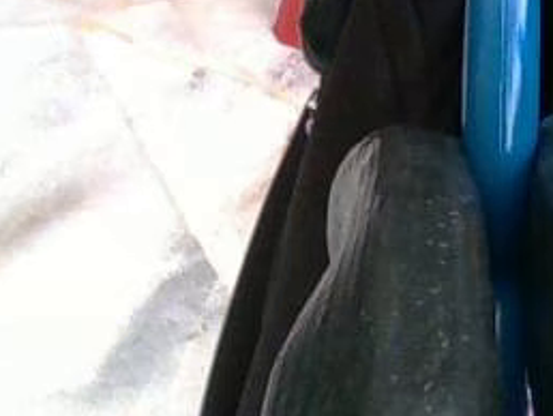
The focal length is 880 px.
<question>Report the depth value at pixel (271, 56). I need it in m. Number only.</question>
<answer>1.25</answer>
<question>Measure how far pixel (78, 106) and pixel (76, 249) are from each other. I need it in m. Number only.</question>
<answer>0.21</answer>
<question>If I'm looking through this camera, how far away is pixel (208, 320) (m)? Number only.</question>
<answer>1.01</answer>
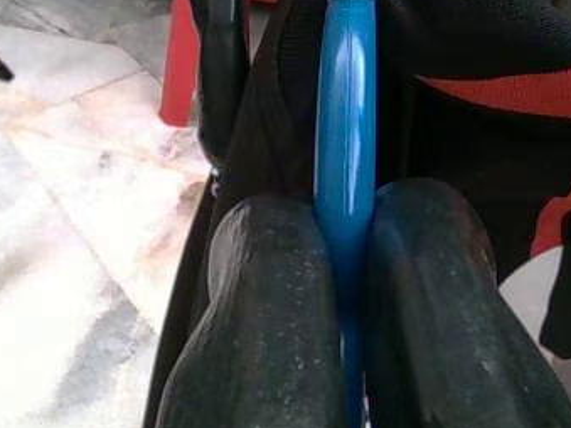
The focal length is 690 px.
<question>Report the depth value at the blue bar located at (346, 113). I need it in m. Number only.</question>
<answer>0.10</answer>
<question>Measure how far pixel (522, 56) and the blue bar located at (346, 113) are from each other. I need it in m. Number only.</question>
<answer>0.05</answer>
<question>If I'm looking through this camera, how far away is pixel (110, 395) (m)? Number only.</question>
<answer>0.93</answer>
